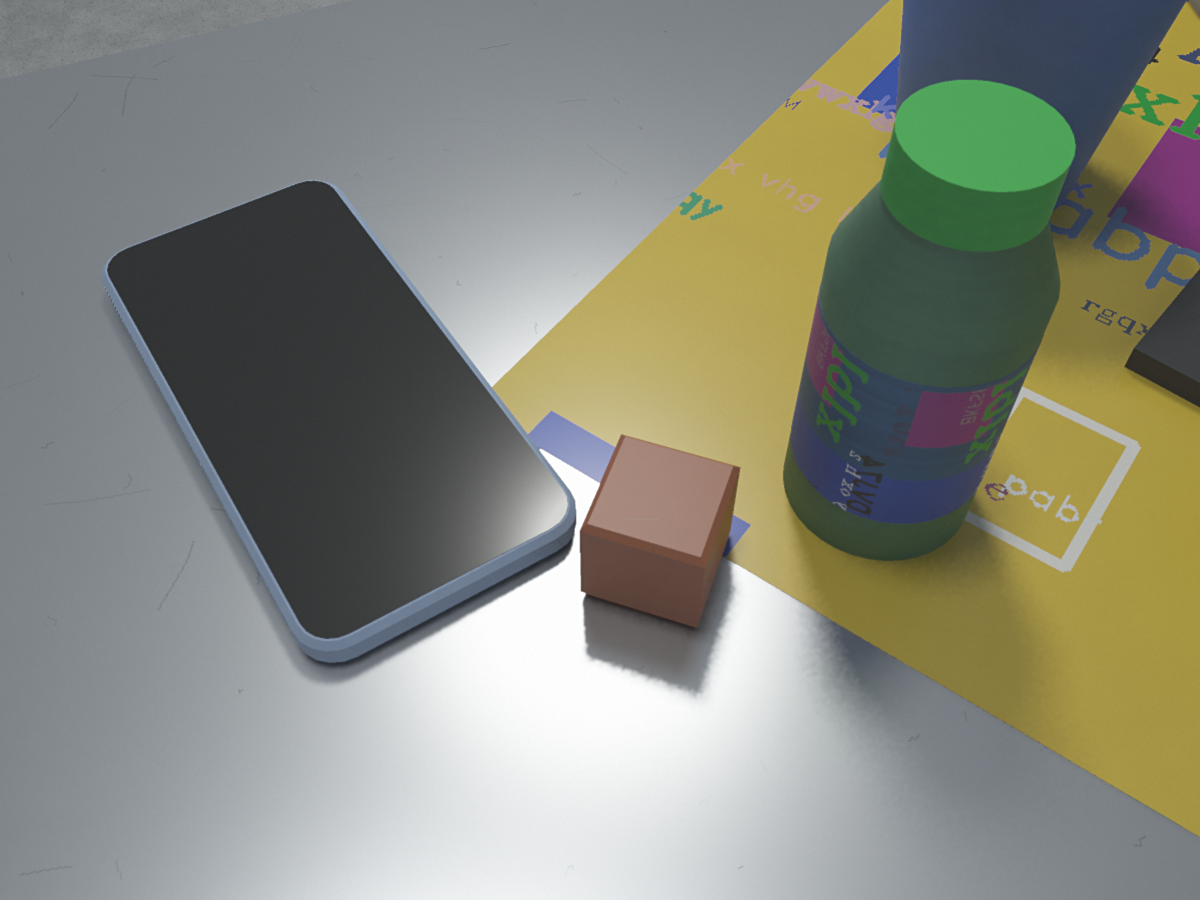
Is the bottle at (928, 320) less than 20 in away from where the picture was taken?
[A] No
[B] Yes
B
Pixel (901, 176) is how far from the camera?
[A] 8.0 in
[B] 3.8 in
A
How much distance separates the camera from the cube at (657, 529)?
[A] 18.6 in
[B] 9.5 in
B
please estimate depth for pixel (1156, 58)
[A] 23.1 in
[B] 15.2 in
B
